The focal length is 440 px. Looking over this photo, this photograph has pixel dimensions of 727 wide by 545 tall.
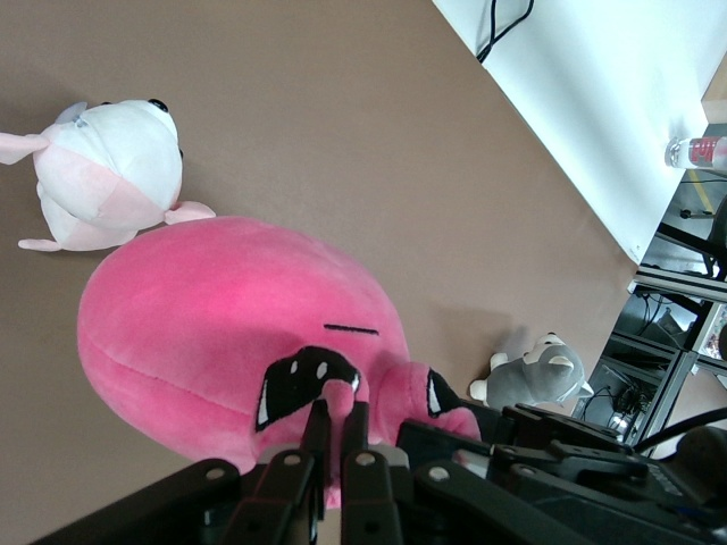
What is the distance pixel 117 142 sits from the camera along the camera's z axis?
0.318 metres

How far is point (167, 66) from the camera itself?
466mm

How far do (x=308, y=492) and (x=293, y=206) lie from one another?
1.646ft

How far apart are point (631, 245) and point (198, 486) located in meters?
1.228

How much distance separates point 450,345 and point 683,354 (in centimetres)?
125.2

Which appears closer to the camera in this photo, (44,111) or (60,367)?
(44,111)

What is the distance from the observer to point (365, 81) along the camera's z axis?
0.597 metres

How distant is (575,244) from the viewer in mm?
964

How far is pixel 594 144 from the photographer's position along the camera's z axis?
0.918 m

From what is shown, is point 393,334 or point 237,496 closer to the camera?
point 237,496

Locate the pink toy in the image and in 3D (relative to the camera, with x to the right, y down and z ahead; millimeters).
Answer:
(216, 330), at (-63, 23, 185)

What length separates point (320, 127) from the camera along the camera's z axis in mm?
577

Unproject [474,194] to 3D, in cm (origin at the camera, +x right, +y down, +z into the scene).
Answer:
(18.5, -14.3, 75.9)

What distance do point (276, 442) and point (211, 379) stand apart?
1.87 inches

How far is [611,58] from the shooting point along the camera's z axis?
88.3 cm

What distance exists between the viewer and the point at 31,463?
48.2 cm

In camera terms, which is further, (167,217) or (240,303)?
(167,217)

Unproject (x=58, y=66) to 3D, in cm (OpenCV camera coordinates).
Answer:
(-29.6, -20.2, 41.8)
